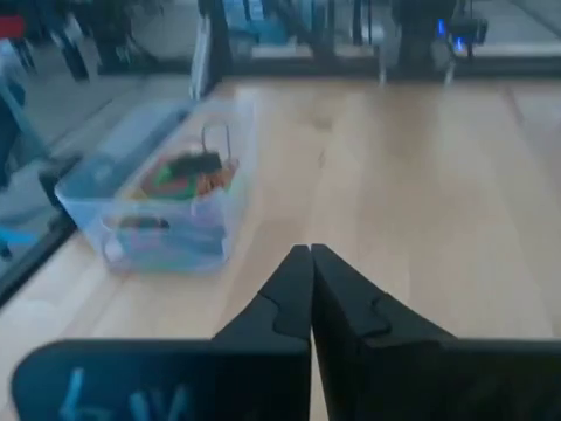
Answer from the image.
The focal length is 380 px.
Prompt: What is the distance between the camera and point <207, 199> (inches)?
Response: Roughly 11.1 in

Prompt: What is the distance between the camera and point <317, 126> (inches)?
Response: Roughly 21.5 in

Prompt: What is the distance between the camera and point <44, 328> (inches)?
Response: Roughly 11.3 in

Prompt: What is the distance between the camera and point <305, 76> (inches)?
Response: Roughly 28.5 in

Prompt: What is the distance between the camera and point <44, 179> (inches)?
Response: Roughly 14.7 in

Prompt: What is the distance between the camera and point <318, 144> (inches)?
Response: Roughly 19.8 in

